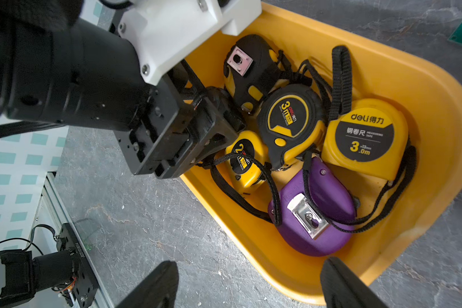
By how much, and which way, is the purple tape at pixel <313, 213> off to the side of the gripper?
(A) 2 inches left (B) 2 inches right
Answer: B
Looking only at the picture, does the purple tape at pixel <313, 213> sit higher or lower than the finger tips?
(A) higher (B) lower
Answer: A
